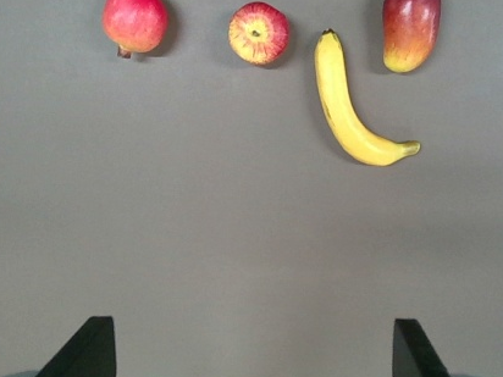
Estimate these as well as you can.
[request] How far off are the gripper fingertips from the banana seen at (349,106)? (in mm) Format: JSON
[reply] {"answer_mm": 450}
[request] The apple seen at (258,33): how far in front of the fingers, along the direction the hand points? (in mm) Format: JSON
[reply] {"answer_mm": 401}
[request] Is it an upward or downward move in the gripper's image to point at the apple seen at (258,33)? Format: JSON
[reply] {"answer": "up"}
